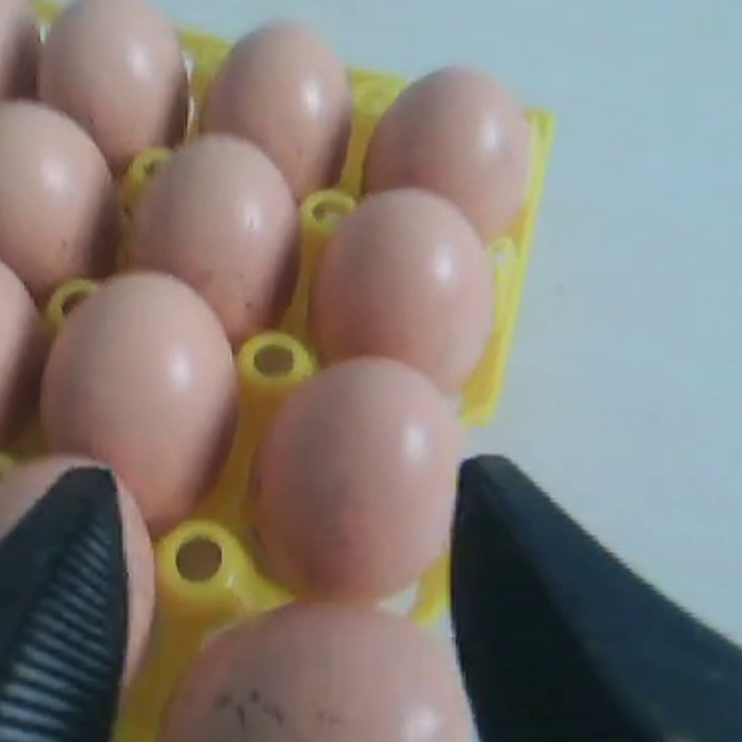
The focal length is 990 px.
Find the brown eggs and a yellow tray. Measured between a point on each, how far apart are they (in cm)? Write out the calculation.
Brown eggs: pixel (146, 380), depth ≈ 19.3 cm
Yellow tray: pixel (200, 559), depth ≈ 19.7 cm
Offset in the image plane ≈ 3.7 cm
Depth offset = 19.7 − 19.3 = 0.4 cm
Distance = √(offset in the image plane² + depth offset²) = √(3.7² + 0.4²) = 3.7 cm
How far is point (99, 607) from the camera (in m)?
0.093
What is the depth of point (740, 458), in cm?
26.5
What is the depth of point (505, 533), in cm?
9.6
